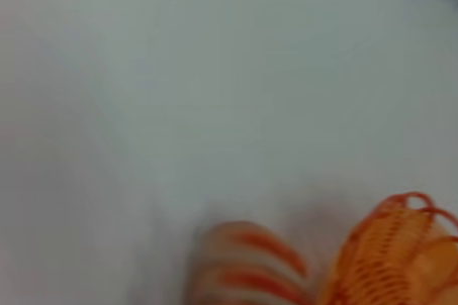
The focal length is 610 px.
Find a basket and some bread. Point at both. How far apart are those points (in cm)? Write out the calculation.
Basket: pixel (405, 273), depth ≈ 36.5 cm
Bread: pixel (250, 278), depth ≈ 25.5 cm
Offset across the image ≈ 10.7 cm
Depth offset = 36.5 - 25.5 = 11.0 cm
Distance = √(offset across the image² + depth offset²) = √(10.7² + 11.0²) = 15.3 cm
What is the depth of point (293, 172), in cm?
36.9
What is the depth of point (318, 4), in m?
0.51
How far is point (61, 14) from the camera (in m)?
0.30
